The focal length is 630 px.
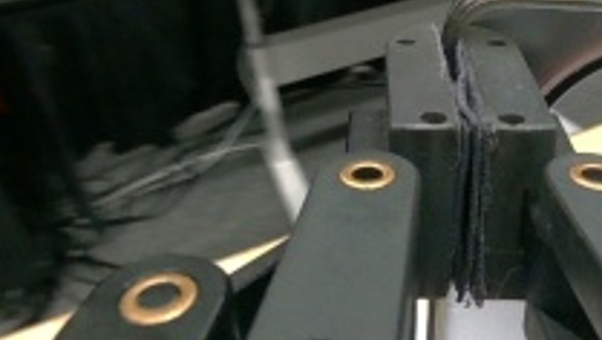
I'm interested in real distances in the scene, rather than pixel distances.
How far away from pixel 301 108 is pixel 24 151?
35.36 inches

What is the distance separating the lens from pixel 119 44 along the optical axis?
6.271 ft

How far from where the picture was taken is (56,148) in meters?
1.400

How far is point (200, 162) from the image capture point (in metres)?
1.943

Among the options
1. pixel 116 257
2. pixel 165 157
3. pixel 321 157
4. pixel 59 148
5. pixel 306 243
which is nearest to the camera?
pixel 306 243

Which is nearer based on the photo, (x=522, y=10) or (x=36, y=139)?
(x=522, y=10)

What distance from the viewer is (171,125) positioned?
2097 millimetres

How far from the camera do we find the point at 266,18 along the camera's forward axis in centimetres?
188.8

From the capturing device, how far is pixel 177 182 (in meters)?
1.877

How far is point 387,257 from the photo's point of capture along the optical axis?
0.065 meters

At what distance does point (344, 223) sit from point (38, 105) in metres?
1.372

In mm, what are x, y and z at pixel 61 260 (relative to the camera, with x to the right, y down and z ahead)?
(-548, 206, 1594)

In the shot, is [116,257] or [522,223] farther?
[116,257]

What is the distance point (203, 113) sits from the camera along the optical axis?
2135mm

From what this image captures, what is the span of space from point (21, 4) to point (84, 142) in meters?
1.138

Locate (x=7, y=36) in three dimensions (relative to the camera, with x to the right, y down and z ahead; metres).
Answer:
(-0.550, -0.259, 1.259)

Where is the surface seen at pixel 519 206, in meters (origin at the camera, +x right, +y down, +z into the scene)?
(0.032, 0.005, 0.087)

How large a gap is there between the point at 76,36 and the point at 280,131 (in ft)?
2.125

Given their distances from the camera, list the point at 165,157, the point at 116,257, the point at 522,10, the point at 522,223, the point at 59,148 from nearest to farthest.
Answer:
the point at 522,223
the point at 522,10
the point at 59,148
the point at 116,257
the point at 165,157

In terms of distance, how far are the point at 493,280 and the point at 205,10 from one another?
1.964 metres

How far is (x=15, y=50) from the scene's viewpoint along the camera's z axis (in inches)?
49.83

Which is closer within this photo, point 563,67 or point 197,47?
point 563,67

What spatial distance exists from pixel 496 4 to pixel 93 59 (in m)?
1.904
